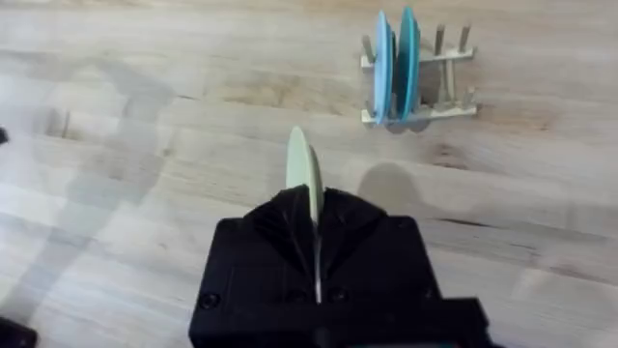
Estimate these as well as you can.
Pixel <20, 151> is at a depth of 23.1in.
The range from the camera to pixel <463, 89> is 16.1in.
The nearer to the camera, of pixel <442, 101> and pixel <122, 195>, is pixel <442, 101>.
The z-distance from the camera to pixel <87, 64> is 22.6in.
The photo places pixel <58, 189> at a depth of 21.7in.
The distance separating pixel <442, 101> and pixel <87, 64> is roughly 21.7in.
